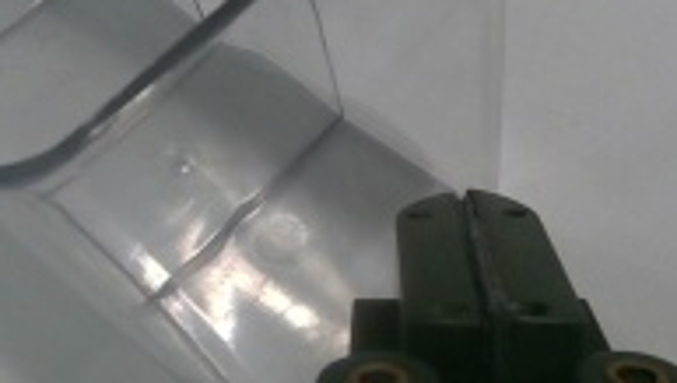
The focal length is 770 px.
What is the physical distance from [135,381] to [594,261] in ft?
0.278

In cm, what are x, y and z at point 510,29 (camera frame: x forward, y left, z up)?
(16.5, -3.8, 3.5)

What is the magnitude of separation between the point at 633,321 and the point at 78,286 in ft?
0.336

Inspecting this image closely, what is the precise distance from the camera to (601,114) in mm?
150

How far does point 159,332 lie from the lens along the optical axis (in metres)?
0.141

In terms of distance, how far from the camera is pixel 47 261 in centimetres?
15.4

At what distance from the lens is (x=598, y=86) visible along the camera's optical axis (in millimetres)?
153

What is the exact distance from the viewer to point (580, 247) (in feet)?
0.445

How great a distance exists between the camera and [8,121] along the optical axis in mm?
177

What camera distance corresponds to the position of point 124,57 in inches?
7.17

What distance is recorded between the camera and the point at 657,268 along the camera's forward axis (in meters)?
0.131

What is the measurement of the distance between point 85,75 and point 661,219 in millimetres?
129

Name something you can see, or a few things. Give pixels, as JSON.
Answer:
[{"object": "clear plastic box", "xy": [180, 110]}]

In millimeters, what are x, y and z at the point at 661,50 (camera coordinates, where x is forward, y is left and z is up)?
(155, -67, 29)
